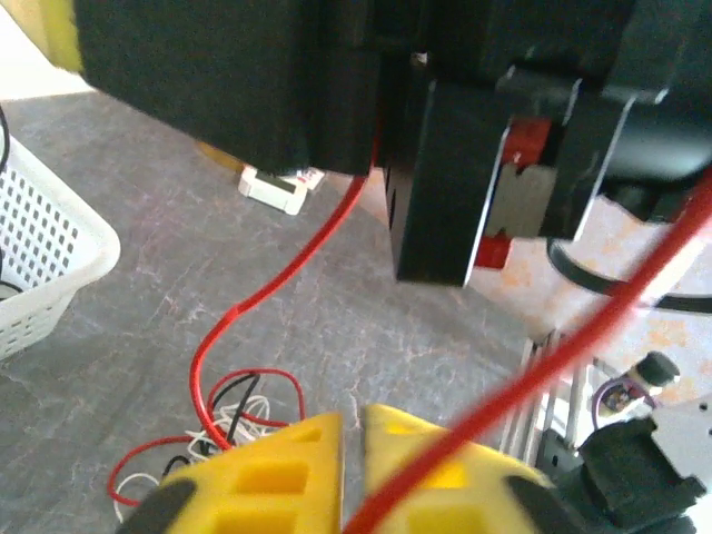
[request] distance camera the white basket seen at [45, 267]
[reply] about 34.0 centimetres
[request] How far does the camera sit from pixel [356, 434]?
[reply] about 8.0 centimetres
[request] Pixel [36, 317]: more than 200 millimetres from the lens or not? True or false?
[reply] true
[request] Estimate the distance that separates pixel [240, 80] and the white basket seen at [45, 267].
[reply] about 35.7 centimetres
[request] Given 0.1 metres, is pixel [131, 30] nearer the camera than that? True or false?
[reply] true
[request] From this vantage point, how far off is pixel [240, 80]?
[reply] about 6.3 centimetres
